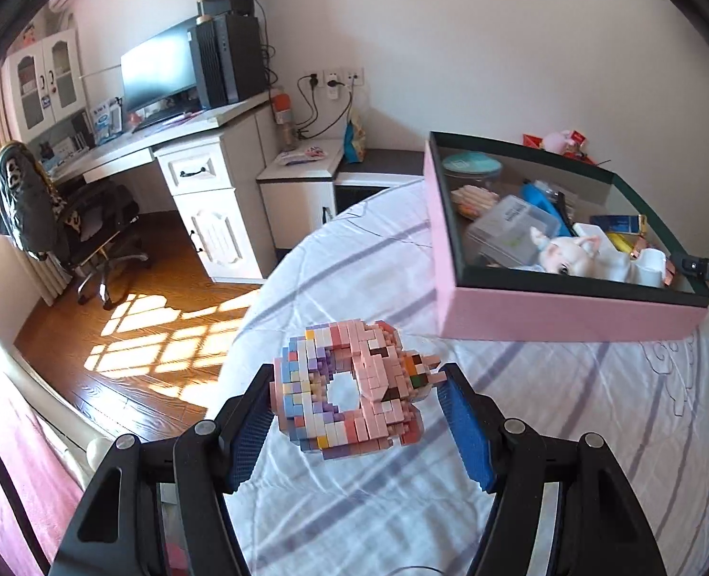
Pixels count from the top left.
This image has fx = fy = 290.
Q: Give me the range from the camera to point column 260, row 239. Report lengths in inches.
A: 45 inches
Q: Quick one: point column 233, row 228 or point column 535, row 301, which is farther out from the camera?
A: point column 233, row 228
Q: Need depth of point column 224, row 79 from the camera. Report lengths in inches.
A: 31 inches
